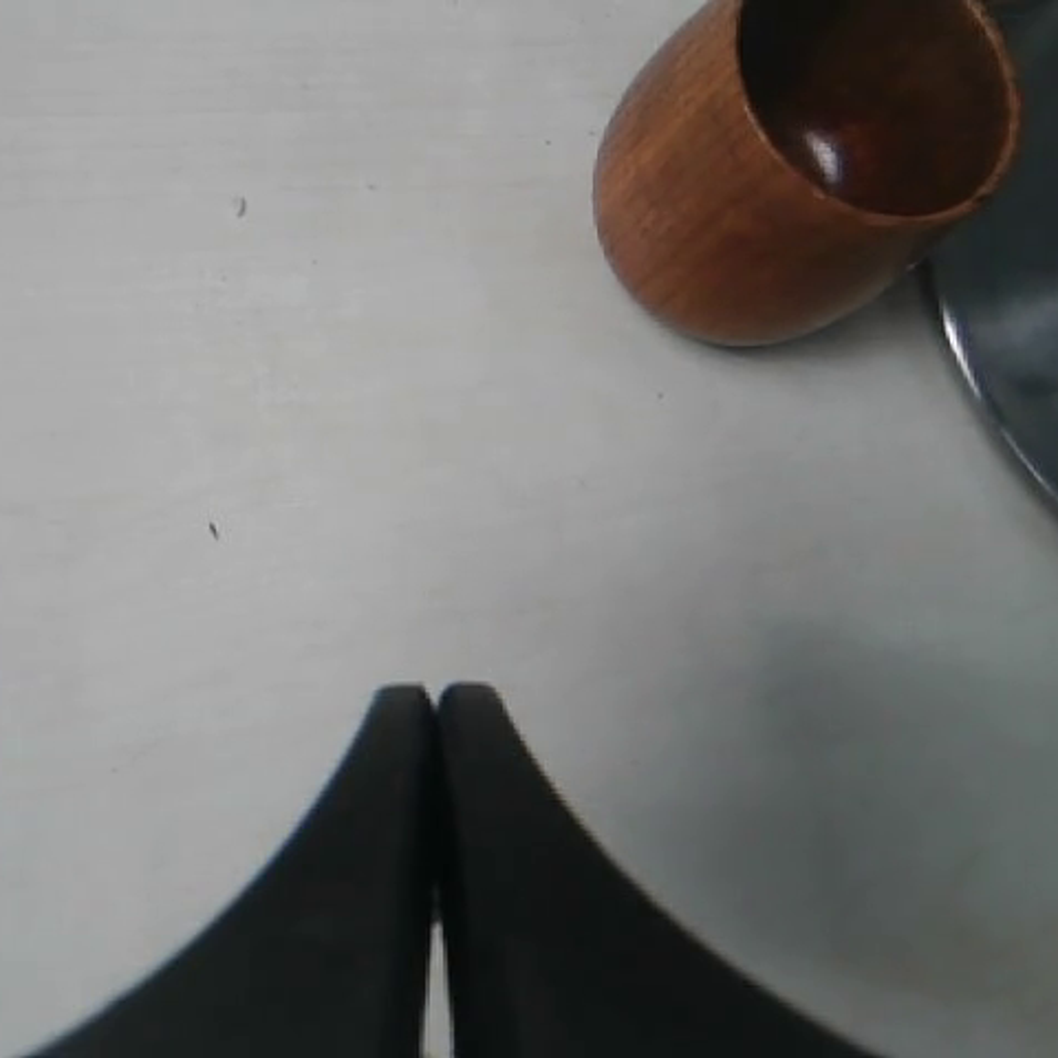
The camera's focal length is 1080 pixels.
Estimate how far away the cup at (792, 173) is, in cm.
22.6
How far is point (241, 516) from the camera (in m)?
0.244
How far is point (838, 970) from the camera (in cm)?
25.4
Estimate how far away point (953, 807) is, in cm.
27.0
